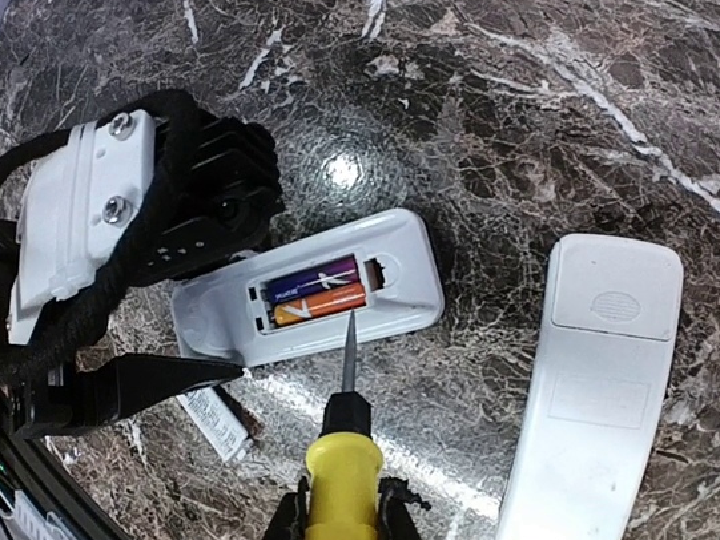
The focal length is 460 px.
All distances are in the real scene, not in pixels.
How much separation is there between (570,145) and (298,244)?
0.122 meters

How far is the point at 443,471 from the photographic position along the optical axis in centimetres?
18.5

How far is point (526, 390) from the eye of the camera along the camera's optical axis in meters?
0.175

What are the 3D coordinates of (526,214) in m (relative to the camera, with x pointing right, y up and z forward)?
(0.068, 0.023, 0.178)

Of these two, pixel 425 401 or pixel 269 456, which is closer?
pixel 425 401

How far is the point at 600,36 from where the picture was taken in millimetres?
166

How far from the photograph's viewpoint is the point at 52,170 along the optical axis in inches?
4.08

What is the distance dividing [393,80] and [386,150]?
0.114ft

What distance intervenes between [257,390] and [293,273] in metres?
0.068

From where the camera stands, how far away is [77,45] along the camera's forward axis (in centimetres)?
28.5

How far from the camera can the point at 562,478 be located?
15.2 centimetres

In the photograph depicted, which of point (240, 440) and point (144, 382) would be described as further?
point (240, 440)

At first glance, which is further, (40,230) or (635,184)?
(635,184)

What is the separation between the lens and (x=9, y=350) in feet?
0.378

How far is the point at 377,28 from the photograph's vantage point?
7.93 inches

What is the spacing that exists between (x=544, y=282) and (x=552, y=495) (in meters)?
0.085

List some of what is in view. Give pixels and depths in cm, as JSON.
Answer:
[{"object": "orange battery", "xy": [322, 305], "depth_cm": 18.5}, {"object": "yellow-handled screwdriver", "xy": [342, 475], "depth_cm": 9.3}, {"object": "small white cover", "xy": [218, 420], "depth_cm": 21.7}]

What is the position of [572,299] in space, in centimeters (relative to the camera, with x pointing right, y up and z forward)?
(7.8, -1.1, 15.4)
